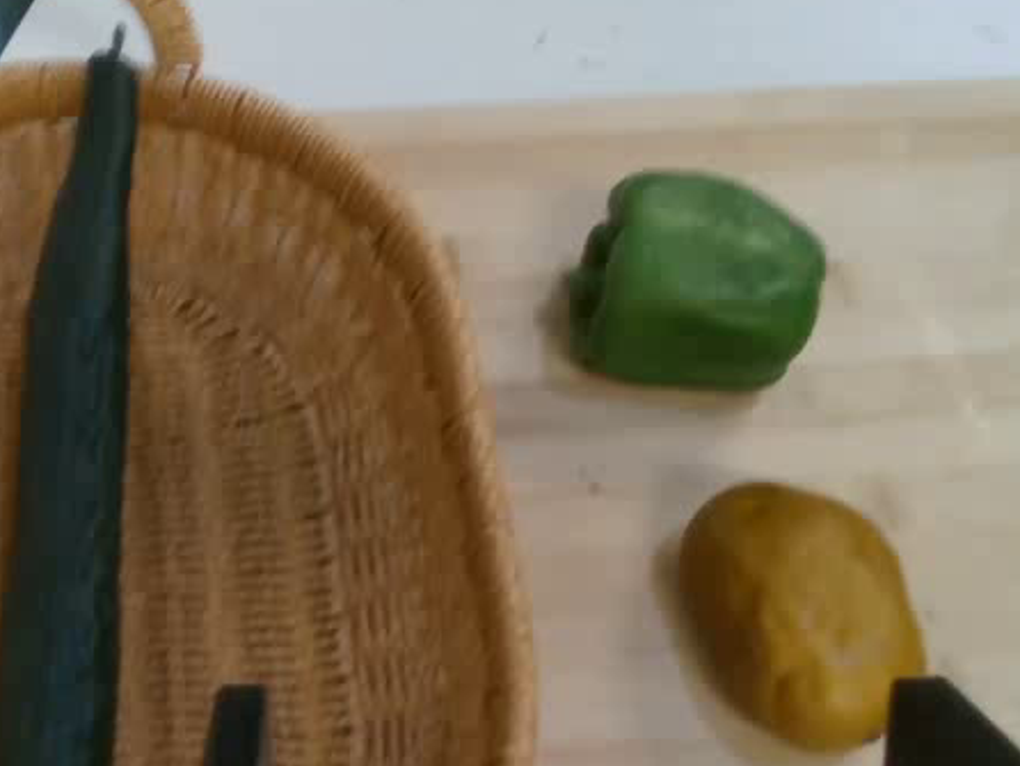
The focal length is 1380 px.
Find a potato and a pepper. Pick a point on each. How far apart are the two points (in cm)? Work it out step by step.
Potato: pixel (794, 591), depth ≈ 44.6 cm
Pepper: pixel (696, 282), depth ≈ 48.5 cm
Offset in the image plane ≈ 10.7 cm
Depth offset = 48.5 - 44.6 = 3.9 cm
Total distance = √(offset in the image plane² + depth offset²) = √(10.7² + 3.9²) = 11.4 cm
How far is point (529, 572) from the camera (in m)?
0.503
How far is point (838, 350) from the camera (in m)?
0.551
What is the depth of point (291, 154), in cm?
50.7
